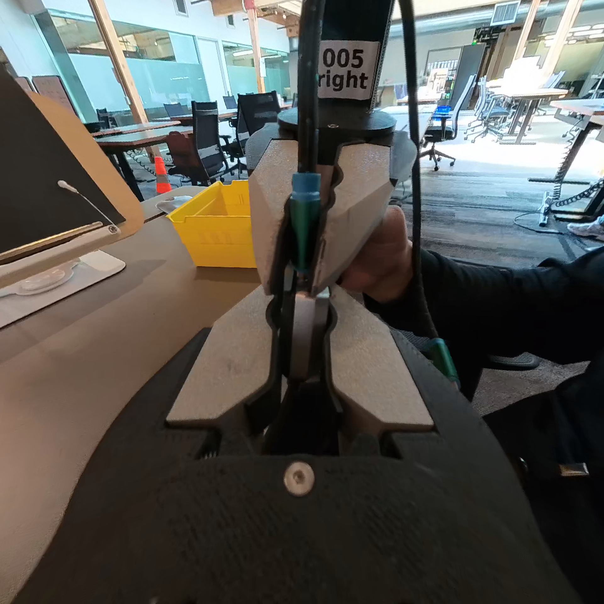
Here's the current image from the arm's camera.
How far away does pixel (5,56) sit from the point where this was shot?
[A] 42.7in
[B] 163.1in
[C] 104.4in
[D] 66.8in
B
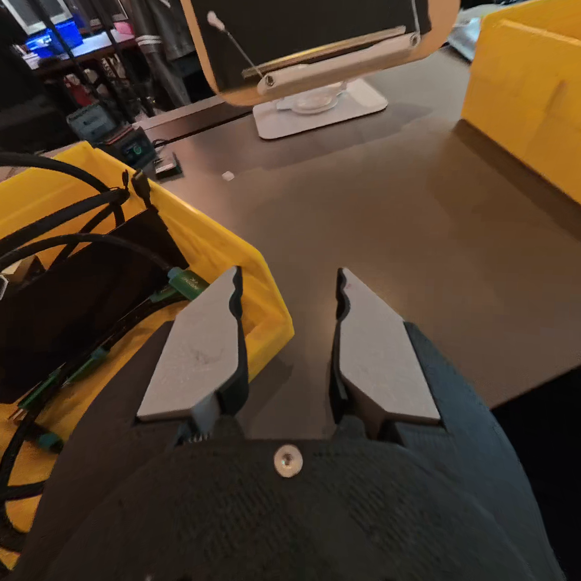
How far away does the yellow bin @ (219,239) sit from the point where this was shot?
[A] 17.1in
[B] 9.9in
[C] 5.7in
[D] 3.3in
C
